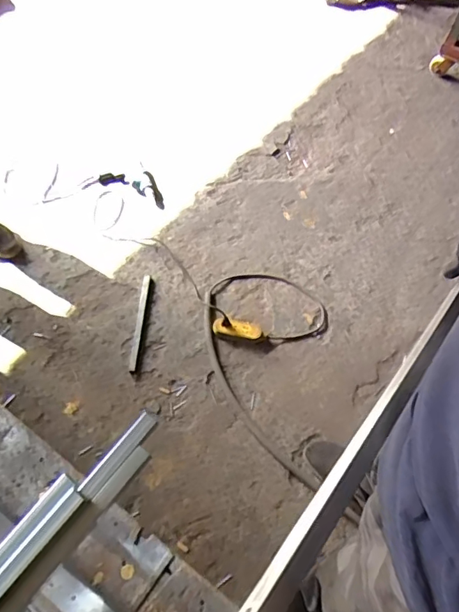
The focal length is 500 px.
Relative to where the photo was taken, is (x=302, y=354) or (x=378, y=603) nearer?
(x=378, y=603)

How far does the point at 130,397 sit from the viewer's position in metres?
1.49

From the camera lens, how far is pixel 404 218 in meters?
1.88

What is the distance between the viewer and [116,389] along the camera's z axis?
4.970 ft

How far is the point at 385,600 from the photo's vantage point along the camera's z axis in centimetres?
55.2

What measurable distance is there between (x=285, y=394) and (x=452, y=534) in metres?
1.12

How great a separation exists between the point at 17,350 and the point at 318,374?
3.048 feet

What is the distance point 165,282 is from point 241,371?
40.1 cm

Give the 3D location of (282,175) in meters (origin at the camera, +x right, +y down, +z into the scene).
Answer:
(0.210, -0.514, 1.967)

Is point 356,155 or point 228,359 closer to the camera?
point 228,359

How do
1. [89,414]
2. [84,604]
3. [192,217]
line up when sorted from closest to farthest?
[84,604], [89,414], [192,217]

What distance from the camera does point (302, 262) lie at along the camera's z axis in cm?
175.9

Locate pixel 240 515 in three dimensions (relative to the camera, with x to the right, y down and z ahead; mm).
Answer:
(32, 566, 1363)

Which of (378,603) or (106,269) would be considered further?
(106,269)

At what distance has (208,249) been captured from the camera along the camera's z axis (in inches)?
69.26

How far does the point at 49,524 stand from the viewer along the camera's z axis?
57.6 centimetres

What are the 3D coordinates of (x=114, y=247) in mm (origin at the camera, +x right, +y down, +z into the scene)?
(-438, -225, 1952)

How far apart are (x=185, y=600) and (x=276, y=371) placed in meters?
0.94

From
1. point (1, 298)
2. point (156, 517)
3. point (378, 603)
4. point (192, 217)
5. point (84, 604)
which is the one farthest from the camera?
point (192, 217)

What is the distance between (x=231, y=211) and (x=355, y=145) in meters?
0.66

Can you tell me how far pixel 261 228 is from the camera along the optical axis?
179.7cm

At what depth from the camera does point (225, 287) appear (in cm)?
169.3

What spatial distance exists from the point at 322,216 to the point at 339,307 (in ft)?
1.27
